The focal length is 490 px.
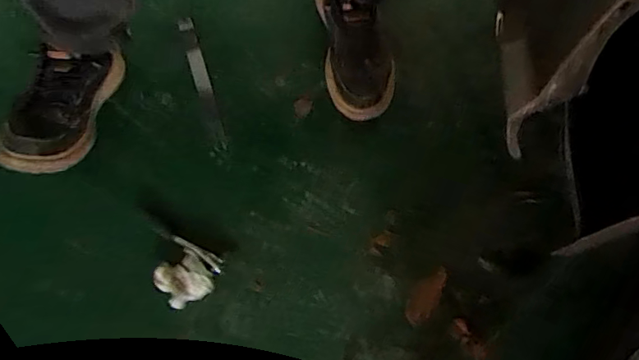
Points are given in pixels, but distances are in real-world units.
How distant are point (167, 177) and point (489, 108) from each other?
49.8cm

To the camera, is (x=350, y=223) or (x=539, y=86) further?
(x=350, y=223)

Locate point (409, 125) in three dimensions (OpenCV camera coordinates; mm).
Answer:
(137, -83, 742)

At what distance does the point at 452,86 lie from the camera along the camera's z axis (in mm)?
763

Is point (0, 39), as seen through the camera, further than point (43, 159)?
Yes

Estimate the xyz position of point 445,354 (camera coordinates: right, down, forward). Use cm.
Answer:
(16.9, 23.4, 65.2)

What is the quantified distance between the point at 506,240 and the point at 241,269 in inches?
14.85

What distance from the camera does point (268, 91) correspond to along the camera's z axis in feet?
2.487

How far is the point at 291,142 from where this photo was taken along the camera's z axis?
728 millimetres

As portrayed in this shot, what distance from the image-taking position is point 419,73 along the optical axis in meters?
0.764

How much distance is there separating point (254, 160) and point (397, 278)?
0.869 feet

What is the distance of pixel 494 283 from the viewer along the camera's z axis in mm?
680

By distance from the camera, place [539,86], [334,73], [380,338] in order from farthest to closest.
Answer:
[334,73], [380,338], [539,86]

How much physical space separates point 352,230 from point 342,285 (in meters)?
0.079

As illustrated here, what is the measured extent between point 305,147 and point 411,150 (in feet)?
0.518

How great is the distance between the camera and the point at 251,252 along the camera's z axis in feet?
2.224

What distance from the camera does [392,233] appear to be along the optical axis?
2.289 feet

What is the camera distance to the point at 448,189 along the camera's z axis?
71.8 centimetres

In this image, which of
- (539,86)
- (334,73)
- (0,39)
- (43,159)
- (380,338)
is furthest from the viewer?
(0,39)

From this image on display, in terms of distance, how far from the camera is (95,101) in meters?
0.661

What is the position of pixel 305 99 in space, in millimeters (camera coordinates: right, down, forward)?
(-21, -122, 742)

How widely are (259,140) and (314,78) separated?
0.451ft

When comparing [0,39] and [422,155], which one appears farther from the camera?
[0,39]
